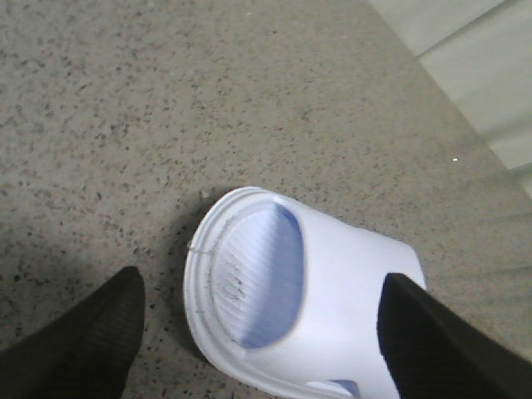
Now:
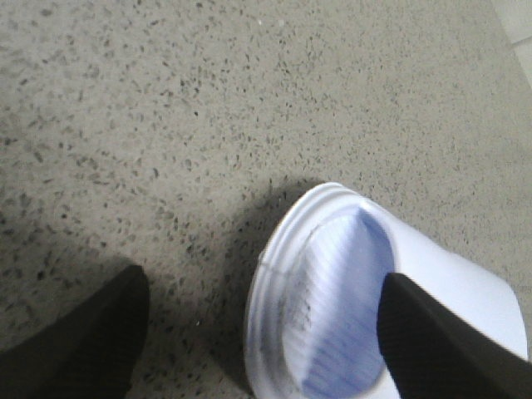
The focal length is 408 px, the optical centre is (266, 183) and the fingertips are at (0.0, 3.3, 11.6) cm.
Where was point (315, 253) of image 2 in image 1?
[240, 240]
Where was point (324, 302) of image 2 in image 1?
[255, 279]
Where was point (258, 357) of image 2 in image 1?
[196, 317]
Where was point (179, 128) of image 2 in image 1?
[115, 161]
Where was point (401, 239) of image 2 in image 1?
[308, 221]
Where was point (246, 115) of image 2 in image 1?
[171, 144]
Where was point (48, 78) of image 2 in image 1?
[5, 137]
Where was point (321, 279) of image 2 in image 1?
[250, 261]
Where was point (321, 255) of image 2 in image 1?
[246, 242]
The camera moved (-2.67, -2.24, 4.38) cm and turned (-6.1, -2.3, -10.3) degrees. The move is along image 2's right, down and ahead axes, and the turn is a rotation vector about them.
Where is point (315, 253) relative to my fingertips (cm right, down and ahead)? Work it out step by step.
In image 1: (240, 240)
Lens distortion: small
Without the rotation = (240, 240) rotated by (6.1, 2.3, 10.3) degrees = (251, 192)
Disparity in x = 251 − 315 = -64 px
Pixels from centre = 251 − 266 = -15 px
Depth = (focal length × move right − pixels from centre × move ahead) ÷ disparity = (408 × (-2.67) − (-15) × 4.38) ÷ (-64) = (-1089.36 − (-65.7)) ÷ (-64) = -1023.66 ÷ (-64) = 16.0 cm
Right of the camera = (x − centre x) × depth ÷ focal length = (315 − 266) × 16.0 ÷ 408 = 1.9 cm
Down from the camera = (y − centre y) × depth ÷ focal length = (253 − 183) × 16.0 ÷ 408 = 2.7 cm
From the fingertips = (right, down, depth) − fingertips = (1.9, 2.7, 16.0) − (0.0, 3.3, 11.6) = (1.9, -0.6, 4.4) cm
Between the fingers? no
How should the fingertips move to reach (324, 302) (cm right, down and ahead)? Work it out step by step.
In image 1: (255, 279)
Lens distortion: small
Without the rotation = (255, 279) rotated by (6.1, 2.3, 10.3) degrees = (259, 232)
Disparity in y = 232 − 302 = -70 px
Pixels from centre = 232 − 183 = 49 px
Depth = (focal length × move down − pixels from centre × move ahead) ÷ disparity = (408 × (-2.24) − 49 × 4.38) ÷ (-70) = (-913.92 − 214.62) ÷ (-70) = -1128.54 ÷ (-70) = 16.1 cm
Right of the camera = (x − centre x) × depth ÷ focal length = (324 − 266) × 16.1 ÷ 408 = 2.3 cm
Down from the camera = (y − centre y) × depth ÷ focal length = (302 − 183) × 16.1 ÷ 408 = 4.7 cm
From the fingertips = (right, down, depth) − fingertips = (2.3, 4.7, 16.1) − (0.0, 3.3, 11.6) = (2.3, 1.4, 4.5) cm
Between the fingers? no
